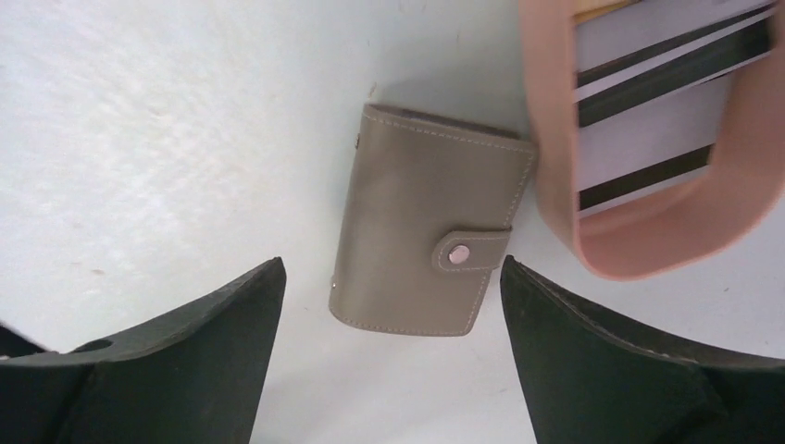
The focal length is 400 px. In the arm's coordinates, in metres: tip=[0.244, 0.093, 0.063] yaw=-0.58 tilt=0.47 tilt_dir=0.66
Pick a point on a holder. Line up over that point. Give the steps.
Holder: at (430, 245)
Spot straight below the gripper: (382, 237)
Offset right in the image ≈ 0.021 m
Offset up in the image ≈ -0.005 m
Image right, in the arm's axes = (cos(yaw), sin(yaw)) = (cos(-0.58), sin(-0.58)) = (0.836, -0.548)
Image up, in the arm's axes = (-sin(yaw), cos(yaw)) = (0.548, 0.836)
Move = offset right × image right + offset up × image up = 0.021 × (0.836, -0.548) + (-0.005) × (0.548, 0.836) = (0.015, -0.016) m
New position = tip + move = (0.244, 0.093) + (0.015, -0.016) = (0.259, 0.077) m
Length of the move = √(0.015² + (-0.016)²) = 0.022 m
Lined up already (within 0.02 m)? 0.022 ≥ 0.02, so no
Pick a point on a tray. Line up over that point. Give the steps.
Tray: at (554, 176)
Spot straight below the gripper: (382, 237)
Offset right in the image ≈ 0.074 m
Offset up in the image ≈ 0.024 m
Image right, in the arm's axes = (cos(yaw), sin(yaw)) = (cos(-0.58), sin(-0.58)) = (0.836, -0.548)
Image up, in the arm's axes = (-sin(yaw), cos(yaw)) = (0.548, 0.836)
Move = offset right × image right + offset up × image up = 0.074 × (0.836, -0.548) + 0.024 × (0.548, 0.836) = (0.075, -0.020) m
New position = tip + move = (0.244, 0.093) + (0.075, -0.020) = (0.319, 0.073) m
Length of the move = √(0.075² + (-0.020)²) = 0.078 m
Lined up already (within 0.02 m)? 0.078 ≥ 0.02, so no
